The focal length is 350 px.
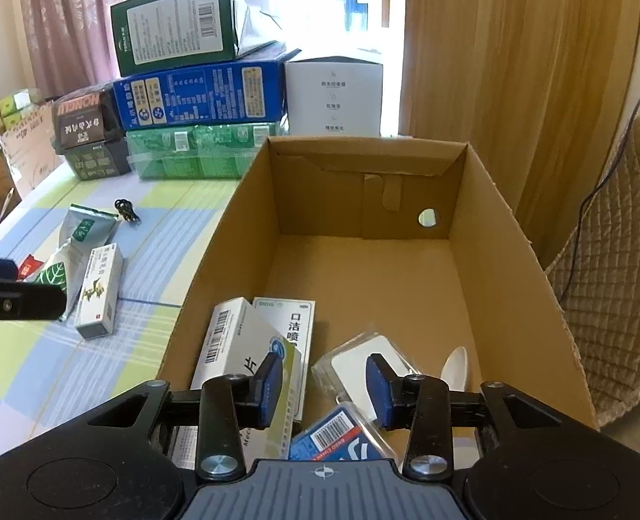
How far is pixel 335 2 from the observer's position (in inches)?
62.57

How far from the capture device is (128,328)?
33.7cm

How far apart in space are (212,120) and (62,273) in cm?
29.7

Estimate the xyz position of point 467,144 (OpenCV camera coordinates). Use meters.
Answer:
(0.151, -0.121, 0.335)

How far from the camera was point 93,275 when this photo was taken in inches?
14.12

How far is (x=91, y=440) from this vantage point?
54mm

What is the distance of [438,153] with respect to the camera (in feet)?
1.119

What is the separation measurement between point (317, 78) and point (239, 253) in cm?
28.8

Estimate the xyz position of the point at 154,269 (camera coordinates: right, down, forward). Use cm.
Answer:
(-20.0, 1.0, 40.1)

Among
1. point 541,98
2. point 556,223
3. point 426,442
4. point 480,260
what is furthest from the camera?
point 556,223

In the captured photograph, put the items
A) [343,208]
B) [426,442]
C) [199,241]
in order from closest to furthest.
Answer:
[426,442] < [343,208] < [199,241]

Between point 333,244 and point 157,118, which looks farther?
point 157,118

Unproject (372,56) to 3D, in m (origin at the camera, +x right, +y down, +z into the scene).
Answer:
(0.072, -0.287, 0.442)

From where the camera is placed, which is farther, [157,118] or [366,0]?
[366,0]

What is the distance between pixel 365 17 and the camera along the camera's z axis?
1599mm

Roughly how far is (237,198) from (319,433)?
18.2 centimetres

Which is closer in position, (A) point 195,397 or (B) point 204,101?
(A) point 195,397

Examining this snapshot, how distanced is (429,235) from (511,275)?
184 mm

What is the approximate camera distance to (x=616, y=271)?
491 millimetres

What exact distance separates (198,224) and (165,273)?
97 mm

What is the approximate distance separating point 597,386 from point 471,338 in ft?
1.421

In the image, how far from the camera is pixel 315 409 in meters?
0.257

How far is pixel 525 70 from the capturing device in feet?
1.715
